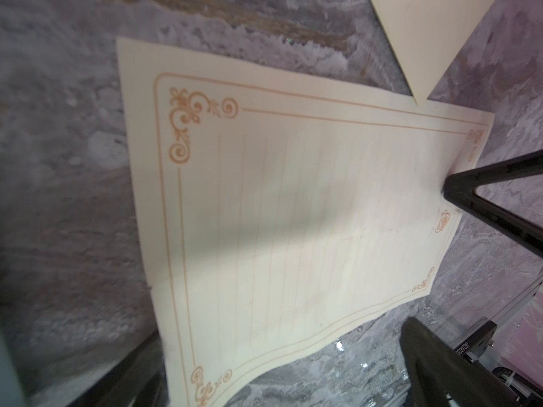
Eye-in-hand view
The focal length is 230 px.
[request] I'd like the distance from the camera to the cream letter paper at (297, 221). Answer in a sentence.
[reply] From the lens, the cream letter paper at (297, 221) is about 10.6 centimeters away.
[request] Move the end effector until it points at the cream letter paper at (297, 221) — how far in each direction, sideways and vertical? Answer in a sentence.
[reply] To face the cream letter paper at (297, 221) head-on, the hand should translate 0.3 centimeters to the right and 3.2 centimeters up.
